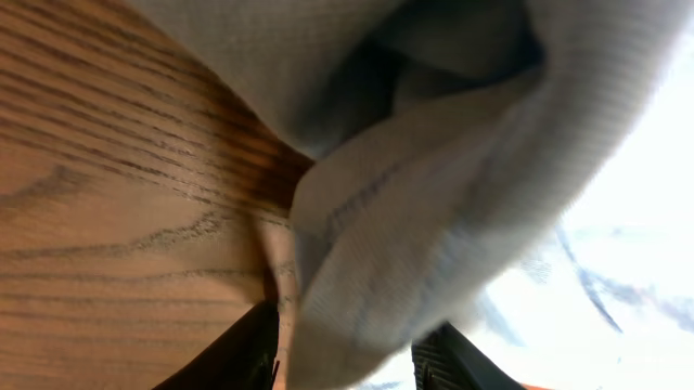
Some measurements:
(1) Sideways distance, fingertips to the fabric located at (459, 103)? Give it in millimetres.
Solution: right: 21 mm
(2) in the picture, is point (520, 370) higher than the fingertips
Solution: no
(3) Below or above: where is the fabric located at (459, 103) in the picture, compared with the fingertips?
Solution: above
